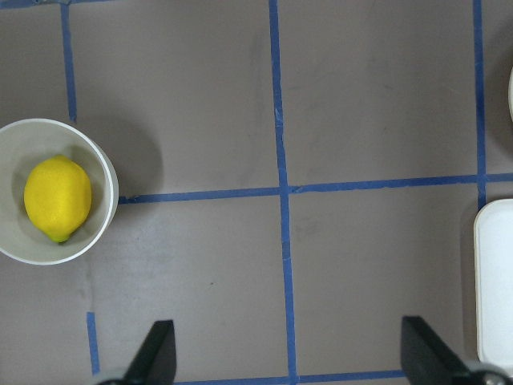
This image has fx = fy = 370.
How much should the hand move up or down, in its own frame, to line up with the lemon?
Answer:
Up: 0.036 metres
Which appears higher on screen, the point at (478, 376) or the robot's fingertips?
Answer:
The robot's fingertips
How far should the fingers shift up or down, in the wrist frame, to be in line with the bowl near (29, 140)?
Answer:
Up: 0.086 metres
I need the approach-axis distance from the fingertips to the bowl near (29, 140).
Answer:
About 0.259 metres
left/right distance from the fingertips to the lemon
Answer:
Left: 0.227 metres
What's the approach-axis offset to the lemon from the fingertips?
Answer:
About 0.244 metres
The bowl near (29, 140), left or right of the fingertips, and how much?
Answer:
Left: 0.264 metres
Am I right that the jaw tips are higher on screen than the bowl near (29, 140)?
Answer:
No
